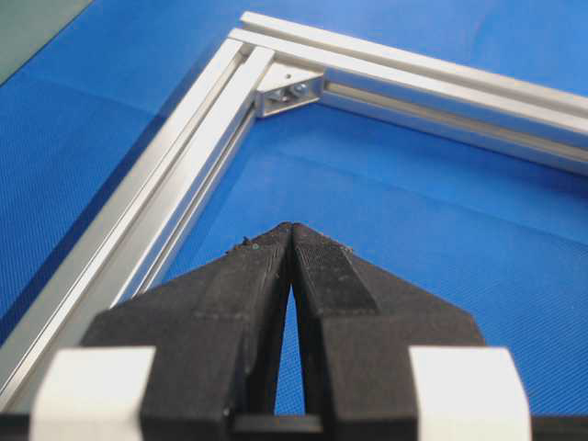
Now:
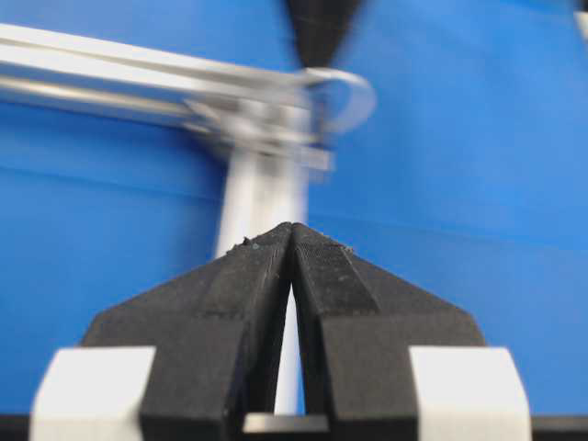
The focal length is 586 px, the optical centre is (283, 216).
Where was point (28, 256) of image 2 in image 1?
[498, 293]
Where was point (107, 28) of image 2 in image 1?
[527, 62]
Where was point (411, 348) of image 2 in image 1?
on the gripper
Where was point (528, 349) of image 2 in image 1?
out of view
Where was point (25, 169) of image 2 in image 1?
[478, 202]
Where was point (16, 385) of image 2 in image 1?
hidden
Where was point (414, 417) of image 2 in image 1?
on the gripper
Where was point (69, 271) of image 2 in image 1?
[541, 316]
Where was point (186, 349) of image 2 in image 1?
on the gripper
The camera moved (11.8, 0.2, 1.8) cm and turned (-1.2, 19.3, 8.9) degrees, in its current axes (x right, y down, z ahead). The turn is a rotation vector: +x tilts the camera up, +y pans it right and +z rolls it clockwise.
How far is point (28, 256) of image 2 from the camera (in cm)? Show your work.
In image 1: (498, 293)
Lens distortion: small
Without the rotation = (498, 293) rotated by (1.2, -19.3, -8.9) degrees = (300, 259)
Parallax in x = 300 - 28 = 272 px
Pixels from centre = 300 - 283 = 17 px
Depth = (focal length * move right - pixels from centre * move ahead) / parallax = (586 * 11.8 - 17 * 1.8) / 272 = (6914.8 - 30.6) / 272 = 6884.2 / 272 = 25.3 cm
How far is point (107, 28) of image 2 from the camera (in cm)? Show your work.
In image 1: (527, 62)
Lens distortion: small
Without the rotation = (527, 62) rotated by (1.2, -19.3, -8.9) degrees = (293, 41)
Parallax in x = 293 - 107 = 186 px
Pixels from centre = 293 - 283 = 10 px
Depth = (focal length * move right - pixels from centre * move ahead) / parallax = (586 * 11.8 - 10 * 1.8) / 186 = (6914.8 - 18) / 186 = 6896.8 / 186 = 37.1 cm
